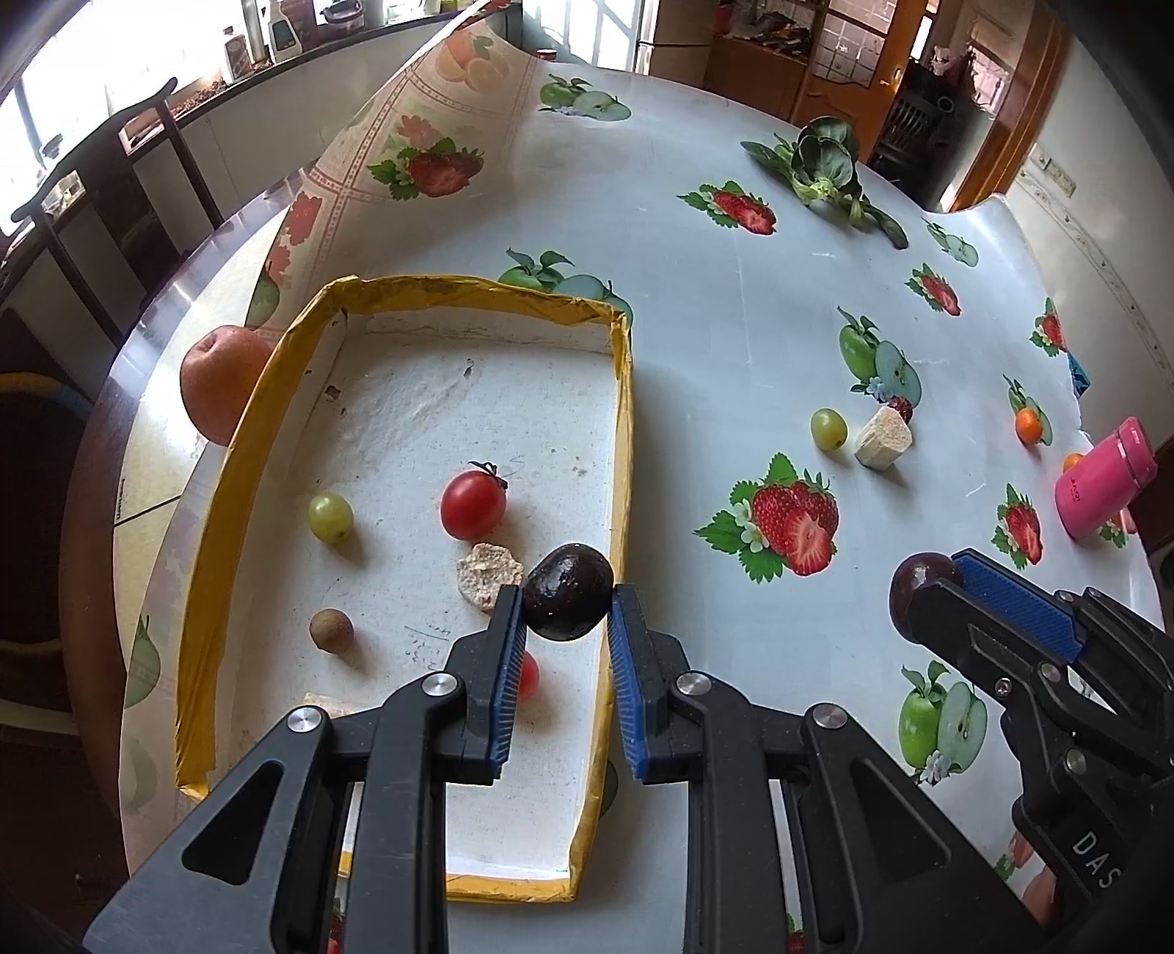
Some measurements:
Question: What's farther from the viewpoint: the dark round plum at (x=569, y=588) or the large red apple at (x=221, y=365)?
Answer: I'd go with the large red apple.

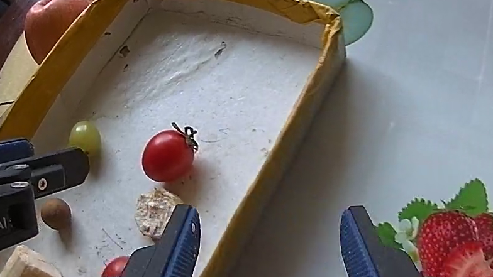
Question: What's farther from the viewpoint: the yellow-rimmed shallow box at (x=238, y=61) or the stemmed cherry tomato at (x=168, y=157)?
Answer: I'd go with the yellow-rimmed shallow box.

